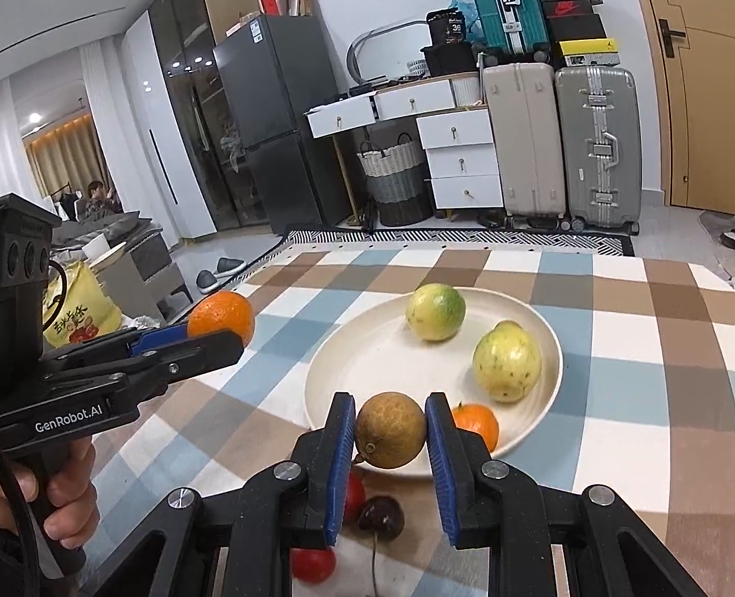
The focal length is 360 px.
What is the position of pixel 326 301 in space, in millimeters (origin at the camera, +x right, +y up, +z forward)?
(-51, -4, 433)

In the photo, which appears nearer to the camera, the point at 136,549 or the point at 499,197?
the point at 136,549

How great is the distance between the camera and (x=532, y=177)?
1356 mm

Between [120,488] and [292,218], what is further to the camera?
[292,218]

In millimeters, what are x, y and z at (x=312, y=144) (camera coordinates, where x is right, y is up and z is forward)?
(-321, 878, 1871)

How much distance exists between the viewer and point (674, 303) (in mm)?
249

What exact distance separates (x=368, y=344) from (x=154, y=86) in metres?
3.21

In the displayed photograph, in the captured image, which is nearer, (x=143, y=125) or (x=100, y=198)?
(x=143, y=125)

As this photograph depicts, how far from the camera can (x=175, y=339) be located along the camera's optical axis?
0.627 ft

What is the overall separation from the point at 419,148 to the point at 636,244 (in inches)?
45.26

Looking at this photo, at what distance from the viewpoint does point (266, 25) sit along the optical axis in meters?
1.48

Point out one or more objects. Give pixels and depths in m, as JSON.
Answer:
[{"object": "round brown fruit", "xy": [390, 432], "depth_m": 0.106}, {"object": "dark cherry", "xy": [382, 516], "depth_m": 0.164}]

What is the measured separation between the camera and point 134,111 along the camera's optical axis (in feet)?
8.23

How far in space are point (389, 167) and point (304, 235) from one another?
704 millimetres

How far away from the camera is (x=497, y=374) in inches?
8.13

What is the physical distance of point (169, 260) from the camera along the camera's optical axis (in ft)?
5.60

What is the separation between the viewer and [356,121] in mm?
1591

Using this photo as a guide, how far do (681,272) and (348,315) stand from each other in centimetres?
39.1
